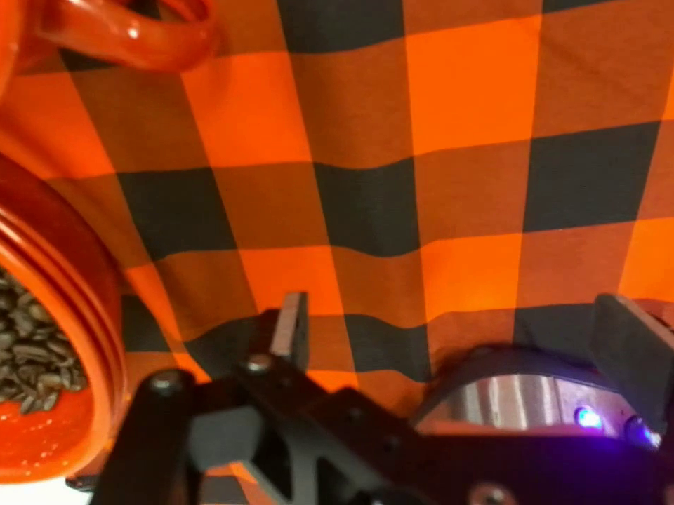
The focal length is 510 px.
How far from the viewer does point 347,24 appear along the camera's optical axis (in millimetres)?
161

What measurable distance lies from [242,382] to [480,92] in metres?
0.12

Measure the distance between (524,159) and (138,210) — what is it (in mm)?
153

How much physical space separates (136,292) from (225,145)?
7.7 cm

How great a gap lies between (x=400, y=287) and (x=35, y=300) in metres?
0.14

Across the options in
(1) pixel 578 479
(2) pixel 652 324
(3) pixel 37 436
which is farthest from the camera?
(3) pixel 37 436

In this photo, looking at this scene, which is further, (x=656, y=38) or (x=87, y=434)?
(x=87, y=434)

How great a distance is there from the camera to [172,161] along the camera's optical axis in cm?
20.0

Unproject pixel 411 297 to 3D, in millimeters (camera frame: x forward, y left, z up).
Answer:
(225, -32, -20)

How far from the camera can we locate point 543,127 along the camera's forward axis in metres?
0.17

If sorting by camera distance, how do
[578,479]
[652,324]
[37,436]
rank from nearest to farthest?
[578,479]
[652,324]
[37,436]

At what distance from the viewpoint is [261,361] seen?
11.5 centimetres

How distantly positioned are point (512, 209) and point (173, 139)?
130 millimetres

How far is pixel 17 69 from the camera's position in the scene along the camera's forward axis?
0.10 metres

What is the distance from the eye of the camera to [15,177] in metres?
0.19

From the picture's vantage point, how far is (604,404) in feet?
0.76

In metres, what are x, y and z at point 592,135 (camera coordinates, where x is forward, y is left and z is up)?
(0.172, -0.086, 0.040)

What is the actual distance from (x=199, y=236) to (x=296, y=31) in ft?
0.32

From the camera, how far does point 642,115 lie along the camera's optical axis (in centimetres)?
16.6

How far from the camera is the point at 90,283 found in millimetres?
180

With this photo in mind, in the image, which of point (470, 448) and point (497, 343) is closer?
point (470, 448)

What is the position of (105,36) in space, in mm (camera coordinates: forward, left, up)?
(111, 49, 46)

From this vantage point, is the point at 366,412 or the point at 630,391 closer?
the point at 366,412
